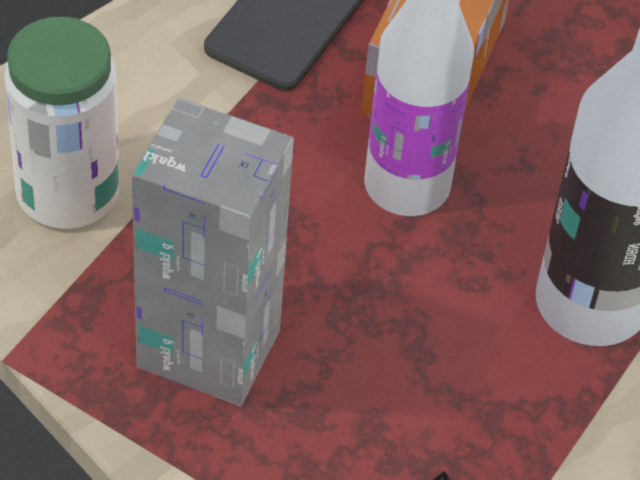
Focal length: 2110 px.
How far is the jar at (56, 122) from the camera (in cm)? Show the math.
Real span ≈ 6.9 cm
Edges: (9, 124), (117, 120)
Span in pixels = sqrt((117 - 9)^2 + (124 - 120)^2) = 108 px
Distance = focal length * real span / span in pixels = 2110 * 6.9 / 108 = 134.8 cm
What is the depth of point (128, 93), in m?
1.49
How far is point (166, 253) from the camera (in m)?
1.24
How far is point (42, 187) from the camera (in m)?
1.38
